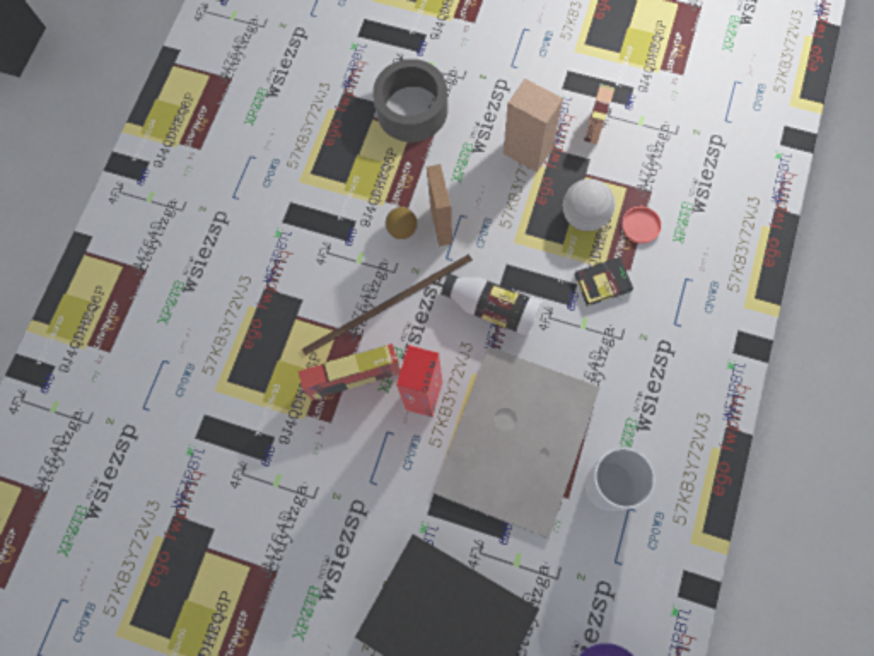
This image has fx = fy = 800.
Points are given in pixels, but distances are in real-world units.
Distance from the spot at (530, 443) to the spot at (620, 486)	120 millimeters
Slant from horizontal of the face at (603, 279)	0 degrees
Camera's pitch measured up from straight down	17 degrees
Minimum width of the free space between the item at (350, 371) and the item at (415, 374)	18 millimeters
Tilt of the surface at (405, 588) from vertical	90 degrees
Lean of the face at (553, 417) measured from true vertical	90 degrees
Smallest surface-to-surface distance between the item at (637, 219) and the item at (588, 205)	22 millimeters
